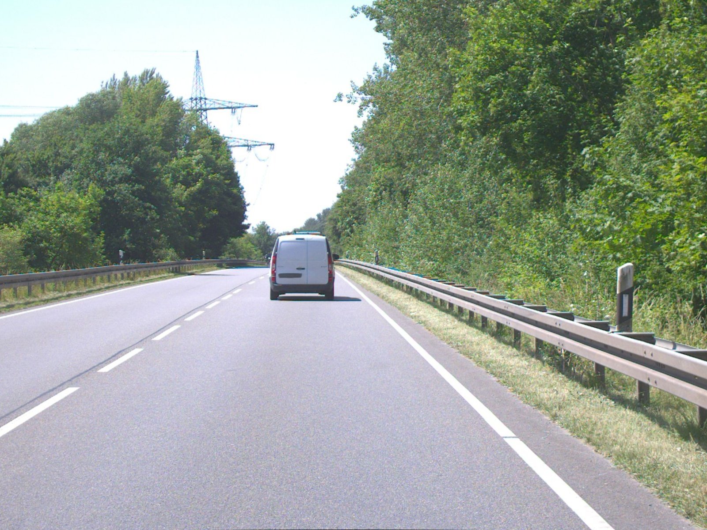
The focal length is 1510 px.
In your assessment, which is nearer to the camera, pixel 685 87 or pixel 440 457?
pixel 440 457

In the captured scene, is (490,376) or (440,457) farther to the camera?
(490,376)

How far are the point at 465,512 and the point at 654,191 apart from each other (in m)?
19.4

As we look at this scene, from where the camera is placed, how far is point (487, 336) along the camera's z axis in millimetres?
23108

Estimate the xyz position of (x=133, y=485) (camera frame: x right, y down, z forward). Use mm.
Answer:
(-1394, 1384, 9571)

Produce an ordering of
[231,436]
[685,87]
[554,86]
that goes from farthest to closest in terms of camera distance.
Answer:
[554,86], [685,87], [231,436]

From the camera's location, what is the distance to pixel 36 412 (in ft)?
44.3

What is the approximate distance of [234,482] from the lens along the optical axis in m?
9.61

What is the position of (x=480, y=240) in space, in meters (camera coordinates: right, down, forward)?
(4.06, -0.79, 48.63)

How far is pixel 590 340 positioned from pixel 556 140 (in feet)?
77.4

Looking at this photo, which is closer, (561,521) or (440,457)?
(561,521)

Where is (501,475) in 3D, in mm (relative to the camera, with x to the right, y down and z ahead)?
(968, 1372, 9926)

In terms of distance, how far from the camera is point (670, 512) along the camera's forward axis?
8641 millimetres

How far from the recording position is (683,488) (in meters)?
9.21

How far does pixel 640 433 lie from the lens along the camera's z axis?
11.3m

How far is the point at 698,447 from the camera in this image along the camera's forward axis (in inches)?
421

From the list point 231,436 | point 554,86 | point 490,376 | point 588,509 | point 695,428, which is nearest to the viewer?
point 588,509

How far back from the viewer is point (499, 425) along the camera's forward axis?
12.6 m

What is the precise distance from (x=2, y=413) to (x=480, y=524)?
6.50 metres

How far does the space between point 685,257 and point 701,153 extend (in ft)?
5.51

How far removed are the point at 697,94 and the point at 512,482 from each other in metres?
18.2

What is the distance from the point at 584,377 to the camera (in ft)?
51.7

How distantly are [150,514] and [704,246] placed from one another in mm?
16685
